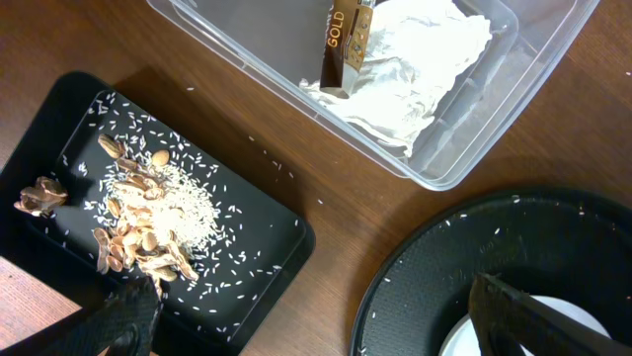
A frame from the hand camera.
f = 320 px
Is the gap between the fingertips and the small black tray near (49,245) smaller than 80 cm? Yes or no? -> yes
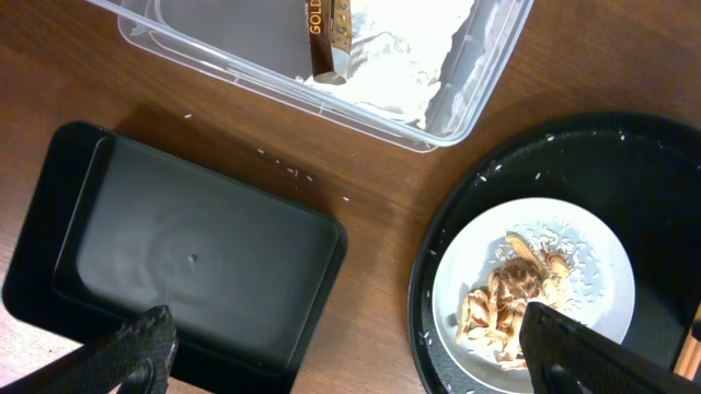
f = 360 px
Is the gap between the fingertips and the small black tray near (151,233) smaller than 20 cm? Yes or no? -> no
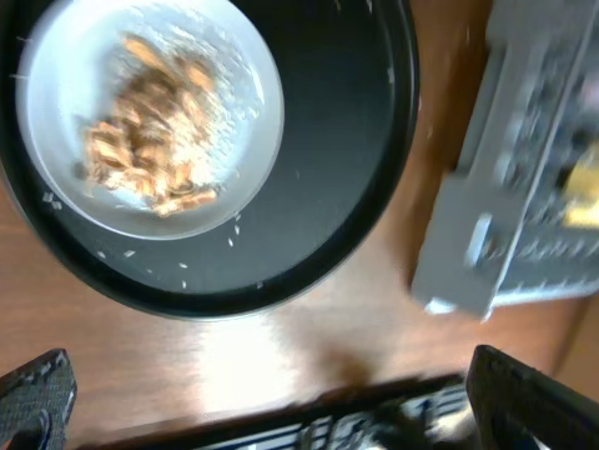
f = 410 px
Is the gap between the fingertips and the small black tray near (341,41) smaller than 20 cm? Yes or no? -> no
